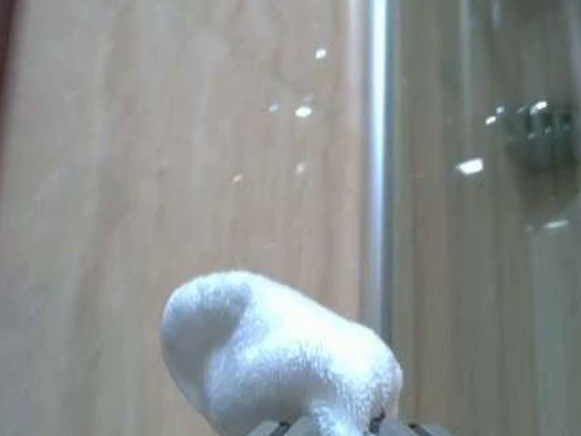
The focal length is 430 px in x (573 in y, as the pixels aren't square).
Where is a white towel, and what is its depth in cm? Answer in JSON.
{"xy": [253, 351], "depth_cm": 19.5}
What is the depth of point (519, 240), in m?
1.27
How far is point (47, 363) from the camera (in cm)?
37.4
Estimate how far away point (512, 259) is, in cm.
121.6
